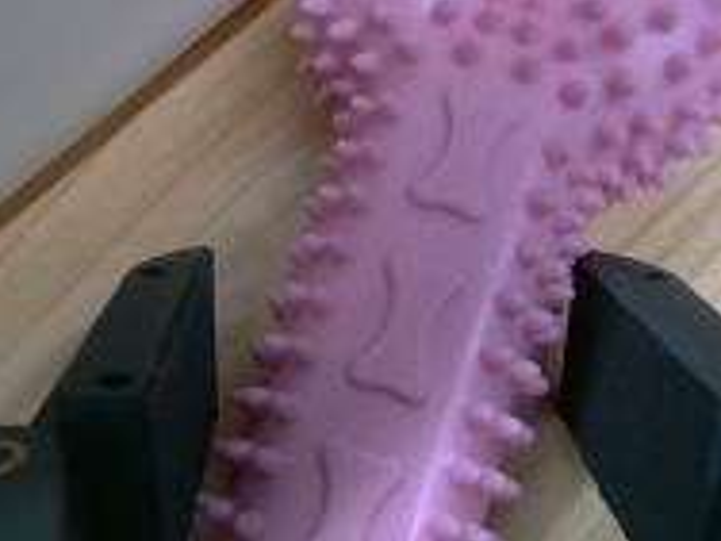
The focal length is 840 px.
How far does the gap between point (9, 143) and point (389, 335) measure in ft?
0.190

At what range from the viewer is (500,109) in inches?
3.39

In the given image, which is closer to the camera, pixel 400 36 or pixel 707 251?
pixel 400 36

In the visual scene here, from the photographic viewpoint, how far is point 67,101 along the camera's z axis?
0.106 meters

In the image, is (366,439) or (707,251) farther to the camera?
(707,251)

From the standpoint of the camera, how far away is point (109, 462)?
0.068m

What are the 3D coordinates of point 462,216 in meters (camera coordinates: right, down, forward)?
(0.010, -0.005, 0.082)

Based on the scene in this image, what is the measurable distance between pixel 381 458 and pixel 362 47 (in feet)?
0.145

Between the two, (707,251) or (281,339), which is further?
(707,251)

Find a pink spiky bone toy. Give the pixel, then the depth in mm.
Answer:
(419, 347), 78 mm

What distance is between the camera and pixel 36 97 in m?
0.101

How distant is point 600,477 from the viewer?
0.090m

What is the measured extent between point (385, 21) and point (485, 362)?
38 mm

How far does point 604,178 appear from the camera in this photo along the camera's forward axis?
8.7 centimetres

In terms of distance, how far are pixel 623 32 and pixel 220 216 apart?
0.201 ft

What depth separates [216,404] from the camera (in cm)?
9.5

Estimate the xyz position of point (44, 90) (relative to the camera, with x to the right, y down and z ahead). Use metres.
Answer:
(-0.039, -0.022, 0.101)

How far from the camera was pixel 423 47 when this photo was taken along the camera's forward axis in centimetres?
8.9
